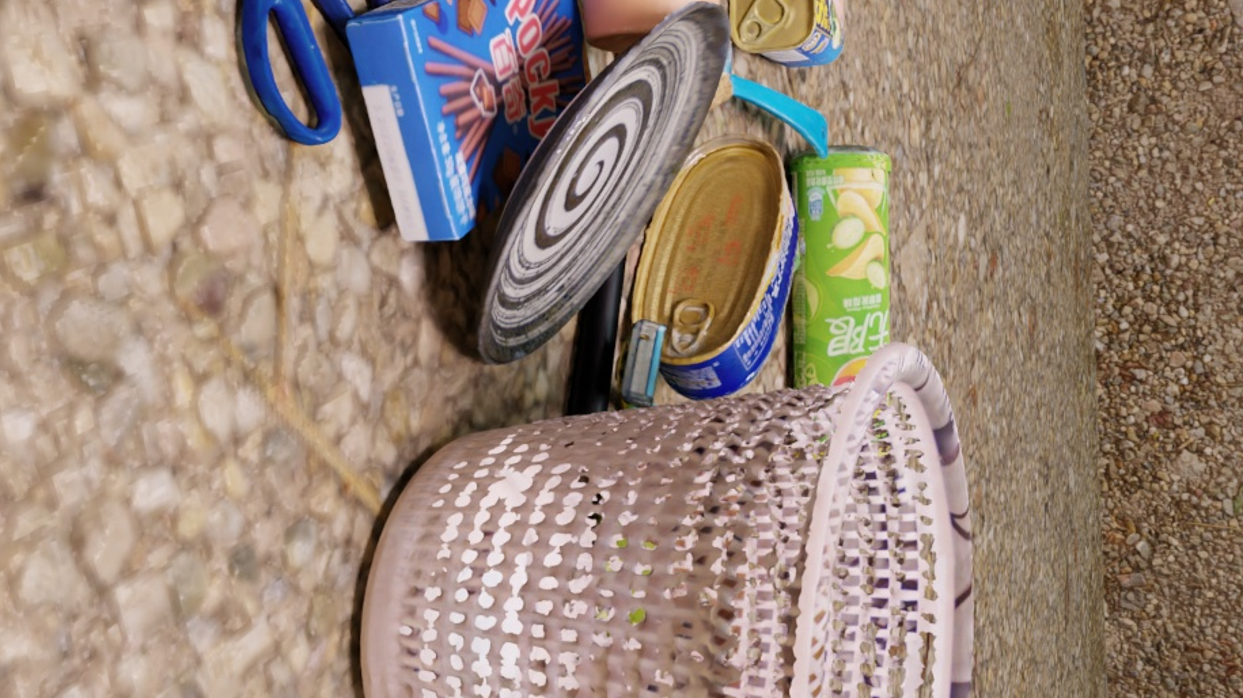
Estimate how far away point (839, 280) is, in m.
0.846
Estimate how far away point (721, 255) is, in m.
0.659
